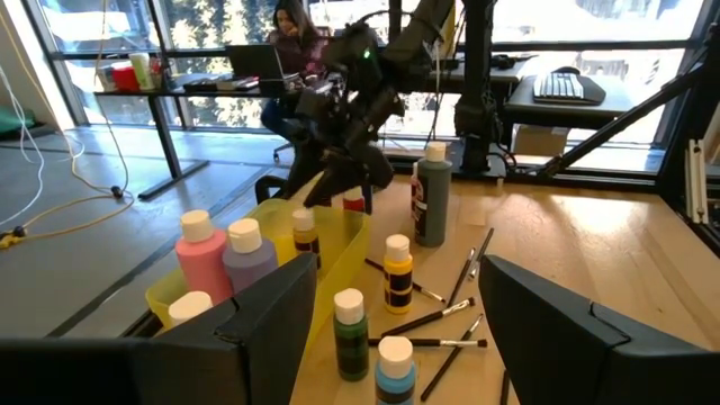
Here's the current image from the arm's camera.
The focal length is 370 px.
Operator: For the small paint bottle at (x=351, y=320) to reach the grey bottle at (x=433, y=167), which vertical direction in the image does it need to move?
Robot: Up
Operator: Should the gripper move right or left so that it ends up closer to the small paint bottle at (x=351, y=320)?
Robot: Left
Operator: In the camera image, which side of the grey bottle at (x=433, y=167) is the gripper on: left or right?
Robot: Left
Operator: Which way, closer to the camera or farther from it, must the small paint bottle at (x=351, y=320) be carried to arrive at the grey bottle at (x=433, y=167)?
Robot: Farther
